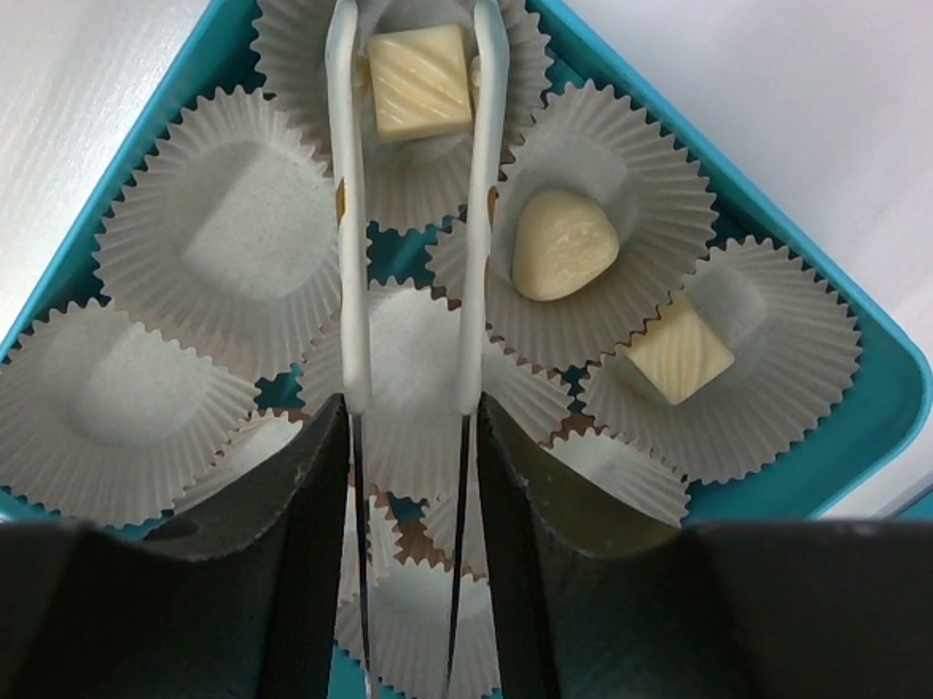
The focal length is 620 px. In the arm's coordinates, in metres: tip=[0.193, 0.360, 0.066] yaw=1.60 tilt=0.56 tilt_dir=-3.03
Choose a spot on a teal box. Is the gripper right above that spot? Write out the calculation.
Teal box: pixel (881, 414)
Where the gripper would land: (419, 356)
Error right in the image ≈ 0.118 m
Error up in the image ≈ -0.005 m
Image right, in the arm's axes = (cos(yaw), sin(yaw)) = (cos(1.60), sin(1.60)) = (-0.029, 1.000)
Image up, in the arm's axes = (-sin(yaw), cos(yaw)) = (-1.000, -0.029)
Move = error right · image right + error up · image up = 0.118 · (-0.029, 1.000) + (-0.005) · (-1.000, -0.029) = (0.002, 0.118) m
Target = tip + move = (0.193, 0.360) + (0.002, 0.118) = (0.195, 0.478) m
Distance to move = √(0.002² + 0.118²) = 0.118 m
Lined up (within 0.02 m)? 0.118 ≥ 0.02, so no
